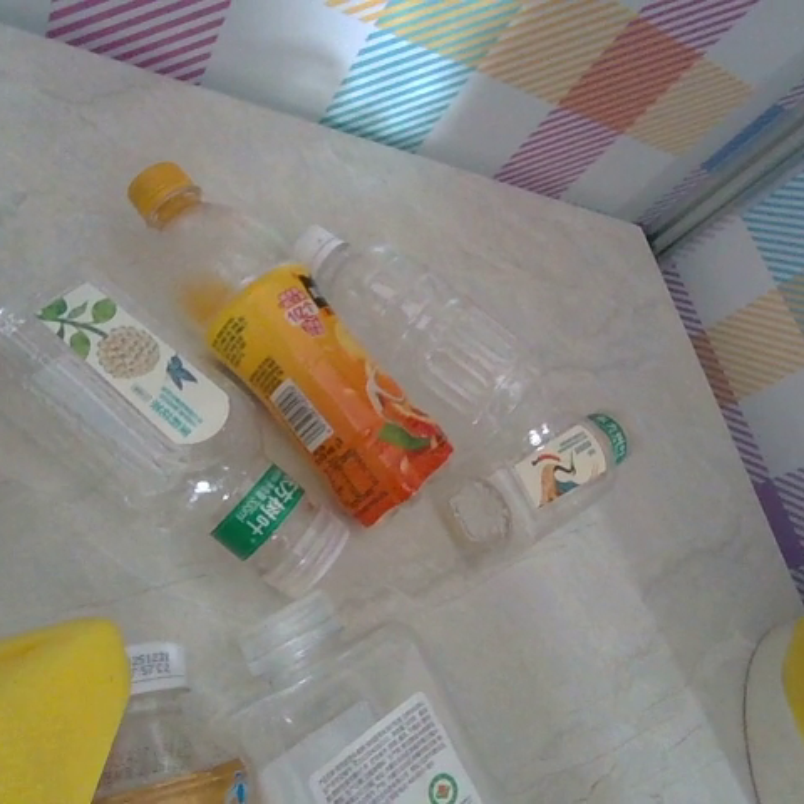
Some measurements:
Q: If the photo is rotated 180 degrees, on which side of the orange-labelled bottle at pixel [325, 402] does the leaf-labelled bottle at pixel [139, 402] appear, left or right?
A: right
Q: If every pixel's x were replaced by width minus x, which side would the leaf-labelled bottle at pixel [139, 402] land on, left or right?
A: right
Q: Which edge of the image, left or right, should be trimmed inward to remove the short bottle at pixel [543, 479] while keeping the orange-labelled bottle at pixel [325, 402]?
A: right
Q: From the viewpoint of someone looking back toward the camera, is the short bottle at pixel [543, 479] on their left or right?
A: left
